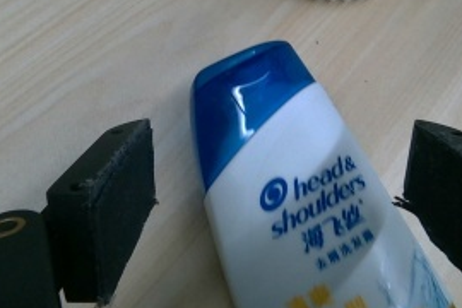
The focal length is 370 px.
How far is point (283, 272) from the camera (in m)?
0.104
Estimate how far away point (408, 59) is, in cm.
17.4
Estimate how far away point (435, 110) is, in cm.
16.6
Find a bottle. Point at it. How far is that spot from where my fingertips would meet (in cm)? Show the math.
Where the fingertips would meet: pixel (279, 142), depth ≈ 11.4 cm
Bottle: pixel (288, 195), depth ≈ 10.8 cm
Ahead = object depth − fingertip depth = 10.8 − 11.4 = -0.6 cm
Right of the fingertips ≈ 0.2 cm
Down from the fingertips ≈ 1.5 cm
Total distance = √(ahead² + right² + down²) = √((-0.6)² + 0.2² + 1.5²) = 1.6 cm
